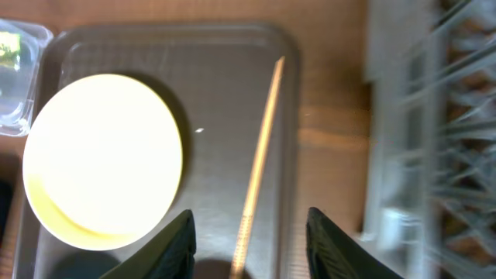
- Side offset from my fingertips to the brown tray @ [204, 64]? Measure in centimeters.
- 4.7cm left
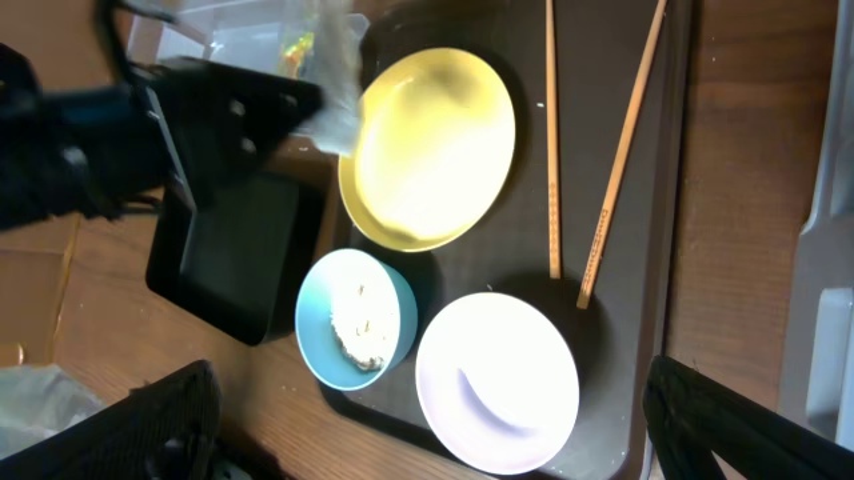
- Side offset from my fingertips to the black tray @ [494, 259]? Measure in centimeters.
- 5.6cm right
